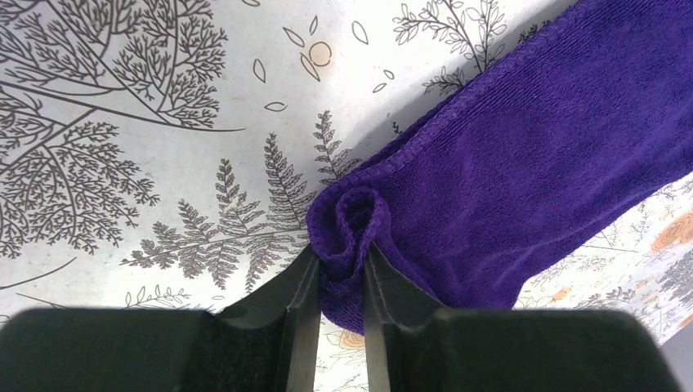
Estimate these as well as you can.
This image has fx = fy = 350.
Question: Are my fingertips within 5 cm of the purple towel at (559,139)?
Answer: no

